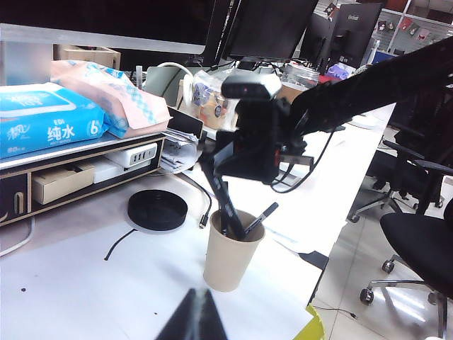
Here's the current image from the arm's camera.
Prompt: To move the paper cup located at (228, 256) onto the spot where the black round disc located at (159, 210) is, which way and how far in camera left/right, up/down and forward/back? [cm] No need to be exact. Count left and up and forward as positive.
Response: (12, 4, 16)

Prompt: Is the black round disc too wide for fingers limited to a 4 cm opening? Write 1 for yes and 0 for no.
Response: 1

